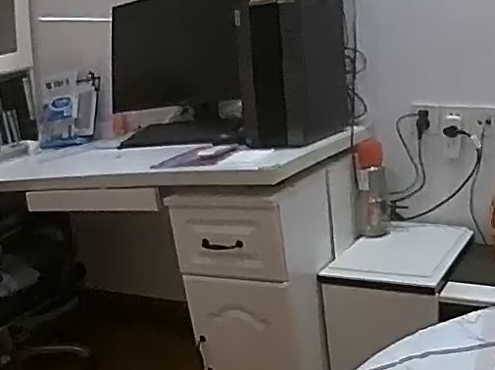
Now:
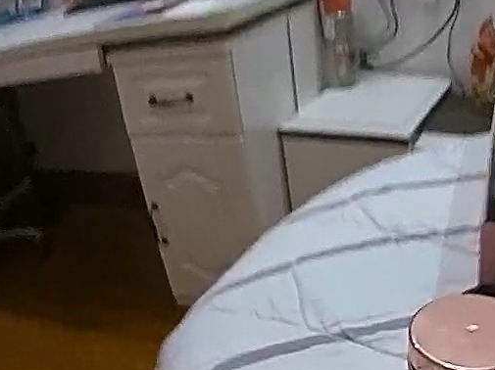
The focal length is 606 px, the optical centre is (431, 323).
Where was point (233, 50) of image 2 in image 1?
[279, 202]
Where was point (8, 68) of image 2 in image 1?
[66, 194]
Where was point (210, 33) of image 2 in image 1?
[258, 185]
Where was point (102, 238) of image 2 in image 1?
[145, 361]
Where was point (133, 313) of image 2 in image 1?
out of view
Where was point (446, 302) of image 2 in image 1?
out of view
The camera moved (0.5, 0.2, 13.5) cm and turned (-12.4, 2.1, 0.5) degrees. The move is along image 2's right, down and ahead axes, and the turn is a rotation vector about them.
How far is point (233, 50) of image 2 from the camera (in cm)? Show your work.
Same point in image 1: (279, 202)
Lens distortion: too large to triangulate
Depth ≈ 102.2 cm
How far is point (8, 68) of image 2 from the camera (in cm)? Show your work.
Same point in image 1: (66, 194)
Lens distortion: too large to triangulate
Depth ≈ 109.7 cm
